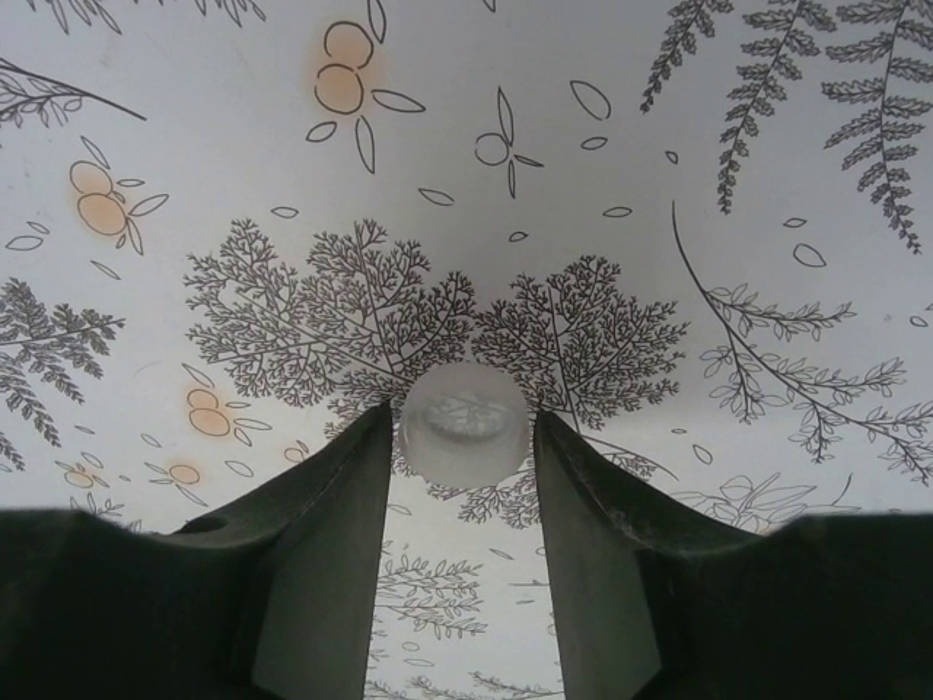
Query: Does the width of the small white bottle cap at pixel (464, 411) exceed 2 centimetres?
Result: Yes
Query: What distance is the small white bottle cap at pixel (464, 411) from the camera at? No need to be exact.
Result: Roughly 0.14 metres from the viewpoint.
